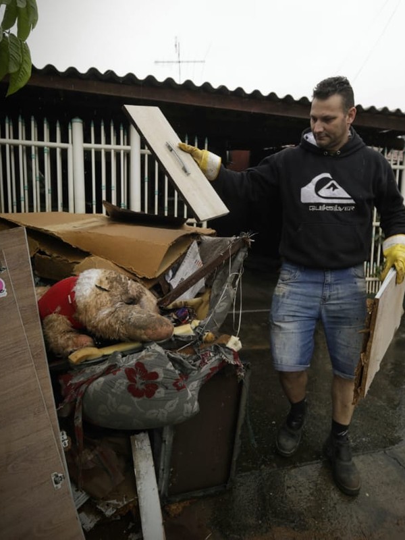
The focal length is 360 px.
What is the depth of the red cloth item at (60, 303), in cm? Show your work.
Edges: (76, 276), (76, 329)
True size ≈ 26.7 cm
Size in pixels = 329 - 276 = 53 px
Depth = focal length * true size / size in pixels = 360 * 26.7 / 53 = 181.4 cm
